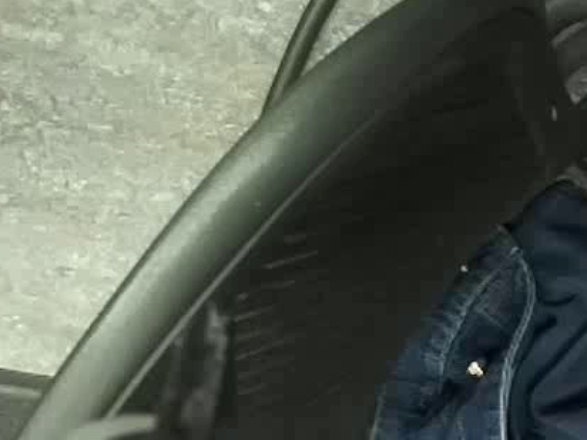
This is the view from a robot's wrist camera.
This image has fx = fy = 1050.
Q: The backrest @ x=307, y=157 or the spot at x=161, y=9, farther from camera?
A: the spot at x=161, y=9
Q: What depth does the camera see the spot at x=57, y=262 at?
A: 1350 mm
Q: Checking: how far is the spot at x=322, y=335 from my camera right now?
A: 369 mm
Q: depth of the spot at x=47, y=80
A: 1270 mm
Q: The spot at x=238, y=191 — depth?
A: 273 mm
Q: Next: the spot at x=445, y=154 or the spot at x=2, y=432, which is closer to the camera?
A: the spot at x=445, y=154
